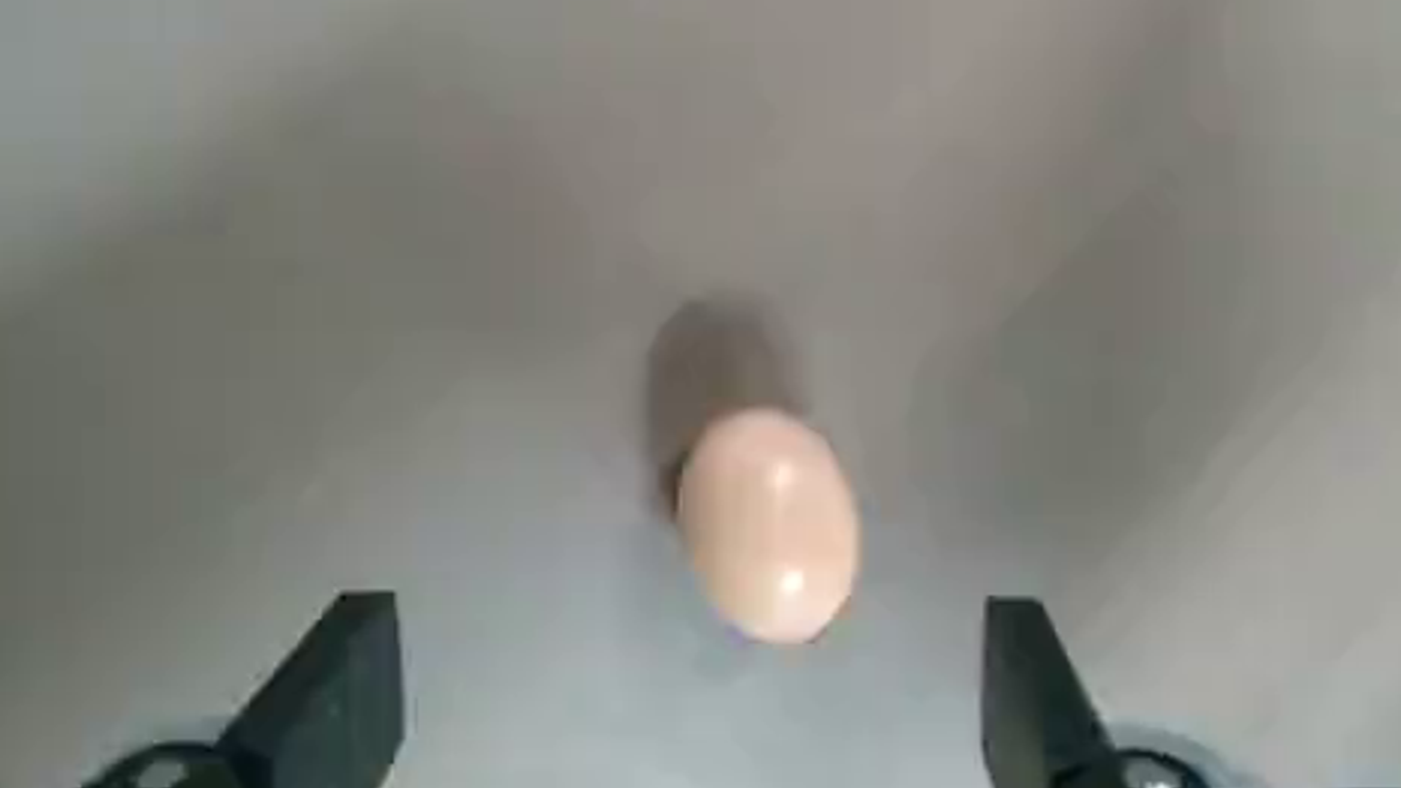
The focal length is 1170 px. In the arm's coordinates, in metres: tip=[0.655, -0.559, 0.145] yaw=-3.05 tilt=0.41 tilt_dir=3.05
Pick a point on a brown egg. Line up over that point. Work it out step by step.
Brown egg: at (765, 506)
Going straight down, the gripper lands at: (508, 358)
Error right in the image ≈ 0.047 m
Error up in the image ≈ -0.026 m
Image right, in the arm's axes = (cos(yaw), sin(yaw)) = (cos(-3.05), sin(-3.05)) = (-0.996, -0.091)
Image up, in the arm's axes = (-sin(yaw), cos(yaw)) = (0.091, -0.996)
Move = error right * image right + error up * image up = 0.047 * (-0.996, -0.091) + (-0.026) * (0.091, -0.996) = (-0.049, 0.022) m
Target = tip + move = (0.655, -0.559) + (-0.049, 0.022) = (0.606, -0.537) m
Distance to move = sqrt((-0.049)^2 + 0.022^2) = 0.054 m
Lined up already (within 0.02 m)? 0.054 >= 0.02, so no
